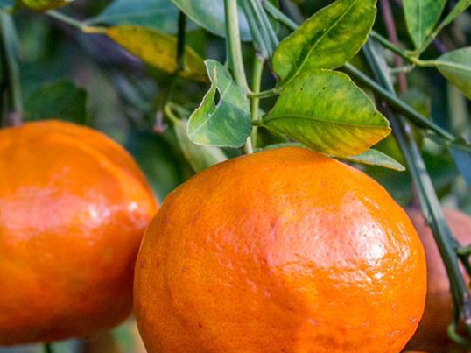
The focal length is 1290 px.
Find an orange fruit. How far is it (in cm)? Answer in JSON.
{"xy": [277, 281], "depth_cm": 28.8}
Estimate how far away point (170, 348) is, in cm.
30.2
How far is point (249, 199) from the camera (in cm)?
29.2
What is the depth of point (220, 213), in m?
0.29
